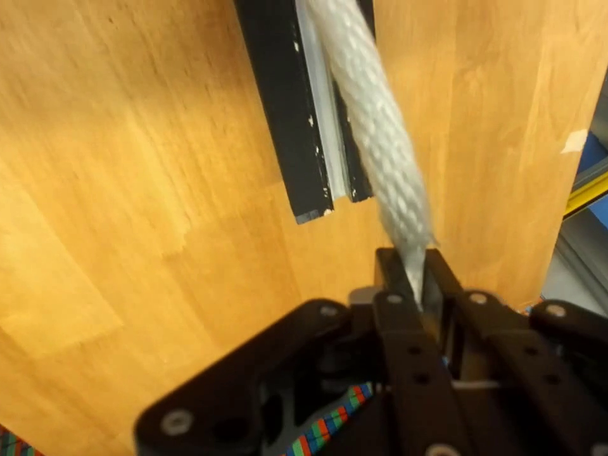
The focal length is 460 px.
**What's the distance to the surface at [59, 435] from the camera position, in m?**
0.478 m

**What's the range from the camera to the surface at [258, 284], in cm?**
42.6 cm

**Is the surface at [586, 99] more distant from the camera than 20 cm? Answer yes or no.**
Yes

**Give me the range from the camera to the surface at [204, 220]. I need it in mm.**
364 mm

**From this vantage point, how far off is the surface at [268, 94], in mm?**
254 mm

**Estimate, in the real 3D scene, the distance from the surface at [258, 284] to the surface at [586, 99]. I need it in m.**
0.334 m

